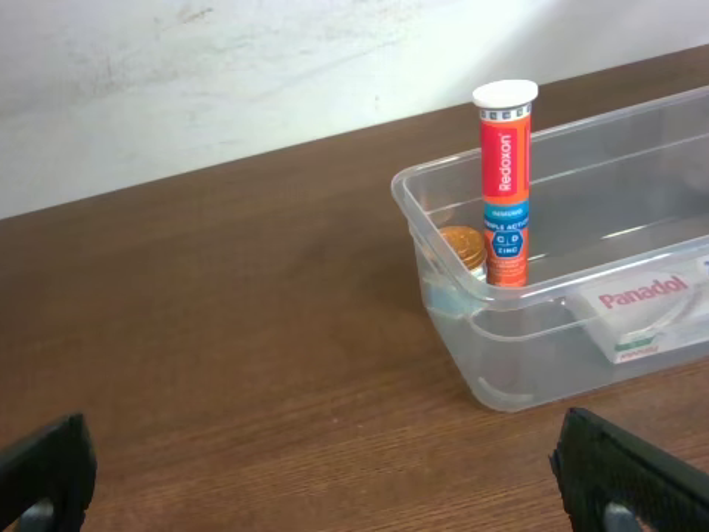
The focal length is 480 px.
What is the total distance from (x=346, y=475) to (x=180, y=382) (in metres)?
0.137

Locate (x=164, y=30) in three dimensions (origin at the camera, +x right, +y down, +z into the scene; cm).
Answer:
(-20.3, -25.2, 50.0)

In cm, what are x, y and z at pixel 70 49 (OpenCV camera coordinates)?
(-30.3, -23.0, 49.0)

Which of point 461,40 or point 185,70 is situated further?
point 461,40

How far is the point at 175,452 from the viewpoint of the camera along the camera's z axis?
0.916 feet

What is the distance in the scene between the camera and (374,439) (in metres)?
0.269

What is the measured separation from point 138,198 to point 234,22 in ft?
0.746

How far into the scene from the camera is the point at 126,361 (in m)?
0.346

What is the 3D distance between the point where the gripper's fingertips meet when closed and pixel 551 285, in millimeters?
147

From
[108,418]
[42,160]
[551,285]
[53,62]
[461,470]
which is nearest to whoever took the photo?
[551,285]

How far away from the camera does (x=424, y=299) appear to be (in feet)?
1.078

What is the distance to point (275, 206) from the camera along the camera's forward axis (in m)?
0.491

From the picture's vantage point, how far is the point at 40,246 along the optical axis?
506 millimetres

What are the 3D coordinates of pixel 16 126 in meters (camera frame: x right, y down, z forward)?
(-0.384, -0.159, 0.521)

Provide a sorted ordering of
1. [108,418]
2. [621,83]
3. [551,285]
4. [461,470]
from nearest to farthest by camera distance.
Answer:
1. [551,285]
2. [461,470]
3. [108,418]
4. [621,83]

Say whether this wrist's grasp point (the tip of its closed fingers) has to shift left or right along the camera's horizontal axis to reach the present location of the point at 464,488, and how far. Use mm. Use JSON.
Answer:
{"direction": "right", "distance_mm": 61}

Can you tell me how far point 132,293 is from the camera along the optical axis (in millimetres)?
411

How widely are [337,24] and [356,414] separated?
43.8 centimetres

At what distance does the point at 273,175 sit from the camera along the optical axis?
0.547 m

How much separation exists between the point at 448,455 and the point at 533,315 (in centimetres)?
9.3

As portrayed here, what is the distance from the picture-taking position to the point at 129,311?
0.393 metres

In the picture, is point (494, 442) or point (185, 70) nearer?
point (494, 442)

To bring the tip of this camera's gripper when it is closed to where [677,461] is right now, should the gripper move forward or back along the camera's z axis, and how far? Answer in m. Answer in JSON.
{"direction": "back", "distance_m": 0.022}

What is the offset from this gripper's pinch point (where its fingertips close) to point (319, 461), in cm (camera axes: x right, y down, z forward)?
(-1.3, 7.4, 16.8)

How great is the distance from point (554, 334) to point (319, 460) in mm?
140

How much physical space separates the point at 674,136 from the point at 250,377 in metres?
0.328

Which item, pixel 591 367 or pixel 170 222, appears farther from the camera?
pixel 170 222
